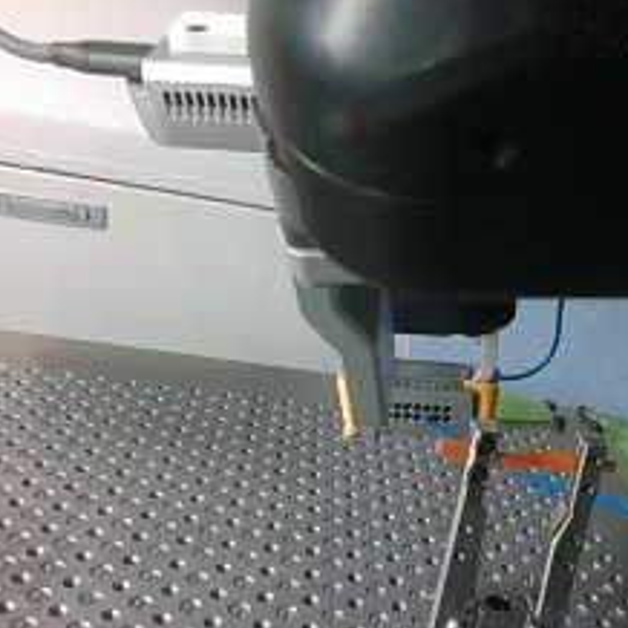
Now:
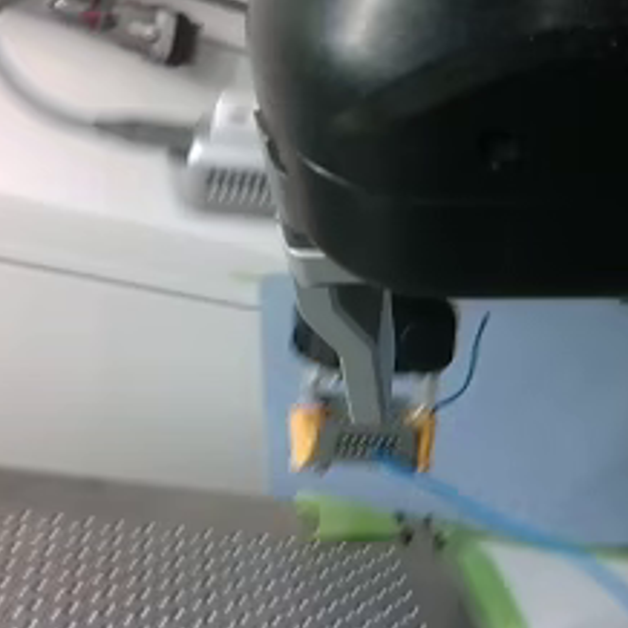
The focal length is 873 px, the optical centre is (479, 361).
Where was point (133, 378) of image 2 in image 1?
[283, 305]
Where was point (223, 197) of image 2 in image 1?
moved
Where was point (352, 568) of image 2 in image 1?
[503, 447]
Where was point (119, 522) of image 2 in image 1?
[260, 397]
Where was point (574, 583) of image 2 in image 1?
out of view
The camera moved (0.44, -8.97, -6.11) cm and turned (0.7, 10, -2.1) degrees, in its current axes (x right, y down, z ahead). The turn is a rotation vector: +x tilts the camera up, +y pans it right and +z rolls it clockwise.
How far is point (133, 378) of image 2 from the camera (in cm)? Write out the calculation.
Match in image 1: (283, 305)
Lens distortion: small
Corrected for the turn = (283, 305) rotated by (-0.7, -10, 2.1) degrees = (117, 302)
Disparity in y = 302 - 378 = -76 px
Pixels from centre = 302 - 361 = -59 px
Depth = (focal length × move down - pixels from centre × move ahead) / disparity = (873 × (-8.97) - (-59) × (-6.11)) / (-76) = (-7830.81 - 360.49) / (-76) = -8191.3 / (-76) = 107.8 cm
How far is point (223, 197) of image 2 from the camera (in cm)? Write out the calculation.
Match in image 1: it moved, so can't triangulate
Depth by eye ≈ 27.4 cm
